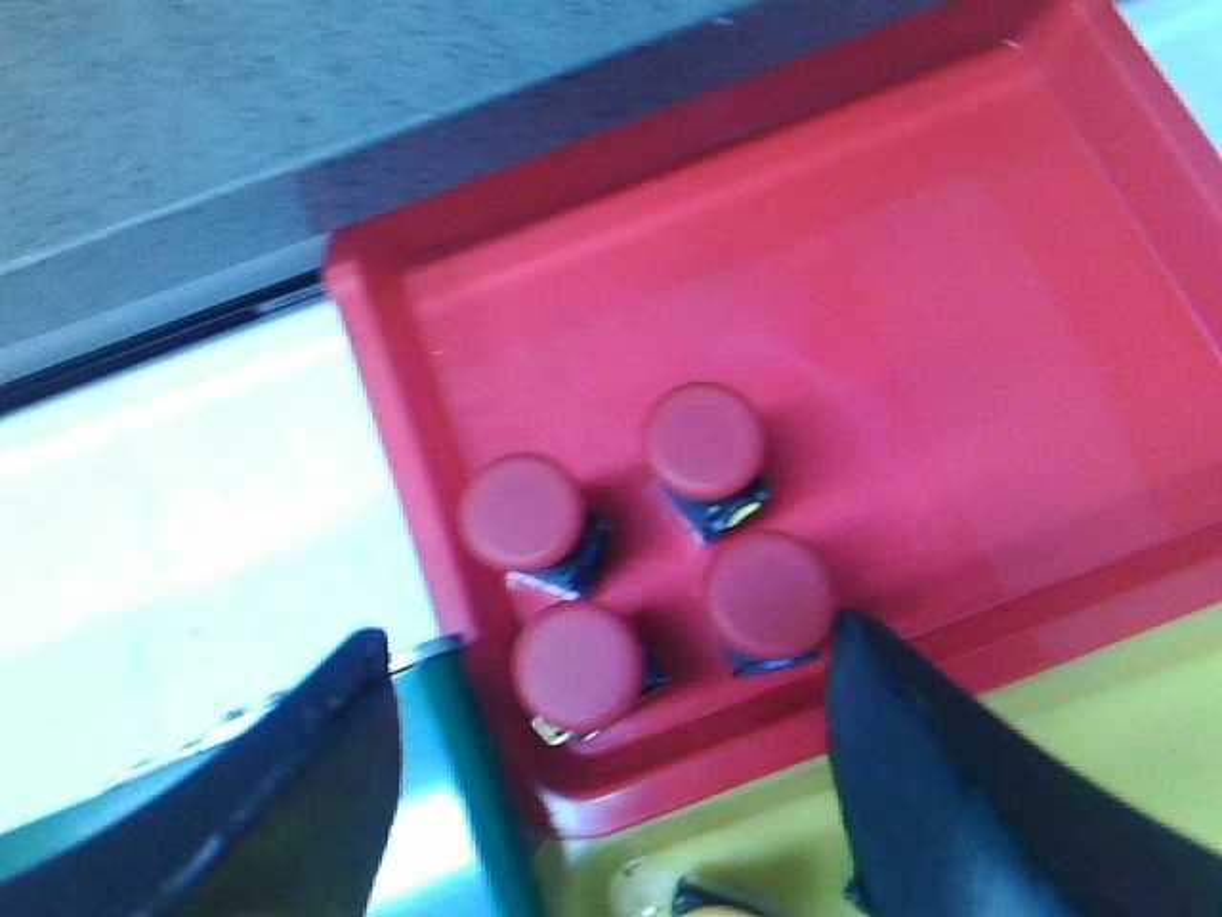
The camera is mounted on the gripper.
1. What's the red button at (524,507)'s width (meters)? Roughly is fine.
0.04 meters.
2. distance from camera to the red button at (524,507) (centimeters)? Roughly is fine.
29 centimeters.
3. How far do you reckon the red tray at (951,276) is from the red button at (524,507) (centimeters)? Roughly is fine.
20 centimeters.
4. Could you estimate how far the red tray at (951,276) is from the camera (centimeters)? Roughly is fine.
37 centimeters.
